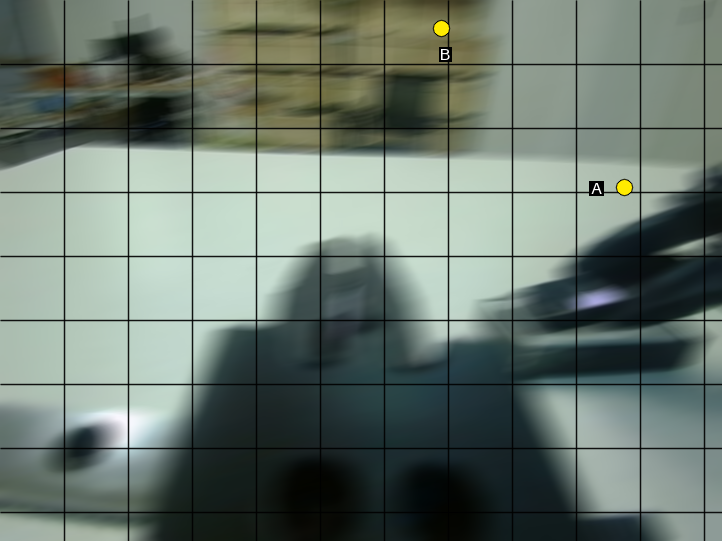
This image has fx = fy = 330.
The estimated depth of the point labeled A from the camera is 1.7 feet.
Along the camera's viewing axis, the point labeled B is 7.6 feet out.
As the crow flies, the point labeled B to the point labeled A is 7.9 feet.
